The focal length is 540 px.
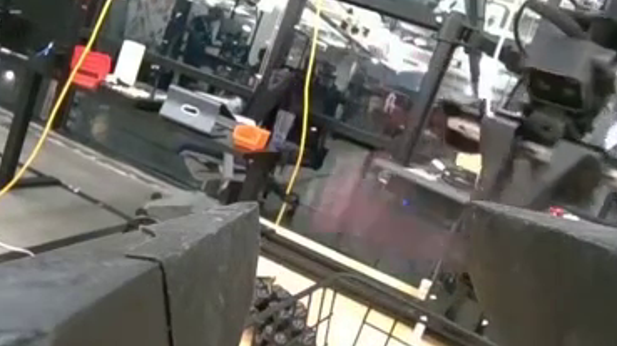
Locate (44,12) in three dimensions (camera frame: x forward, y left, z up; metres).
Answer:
(2.115, 1.052, 0.639)

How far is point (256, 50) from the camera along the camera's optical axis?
10.658 feet

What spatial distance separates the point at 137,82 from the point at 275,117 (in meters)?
0.680

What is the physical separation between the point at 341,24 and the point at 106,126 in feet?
5.665

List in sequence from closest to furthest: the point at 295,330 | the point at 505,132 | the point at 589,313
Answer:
1. the point at 589,313
2. the point at 505,132
3. the point at 295,330

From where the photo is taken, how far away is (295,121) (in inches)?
108.18

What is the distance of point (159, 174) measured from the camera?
353.4 cm

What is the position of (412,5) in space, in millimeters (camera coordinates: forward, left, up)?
(3000, -586, 947)

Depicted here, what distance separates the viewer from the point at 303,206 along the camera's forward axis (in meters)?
3.320

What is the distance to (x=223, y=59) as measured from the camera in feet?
10.856

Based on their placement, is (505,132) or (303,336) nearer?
(505,132)

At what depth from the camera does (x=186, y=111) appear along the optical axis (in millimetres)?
2039

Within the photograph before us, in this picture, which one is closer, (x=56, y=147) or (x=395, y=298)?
(x=395, y=298)

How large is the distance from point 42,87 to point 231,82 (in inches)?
43.63

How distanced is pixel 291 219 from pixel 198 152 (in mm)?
752

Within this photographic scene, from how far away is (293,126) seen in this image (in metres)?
2.693

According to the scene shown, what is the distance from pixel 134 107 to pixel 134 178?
58.75 inches

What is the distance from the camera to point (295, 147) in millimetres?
2549

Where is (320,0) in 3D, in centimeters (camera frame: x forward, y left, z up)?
(304.9, -6.6, 98.9)

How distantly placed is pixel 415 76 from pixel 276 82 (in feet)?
2.706

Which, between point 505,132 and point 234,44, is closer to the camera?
point 505,132

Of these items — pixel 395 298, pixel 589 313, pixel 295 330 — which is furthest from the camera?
pixel 395 298

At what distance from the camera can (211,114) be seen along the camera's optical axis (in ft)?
6.750
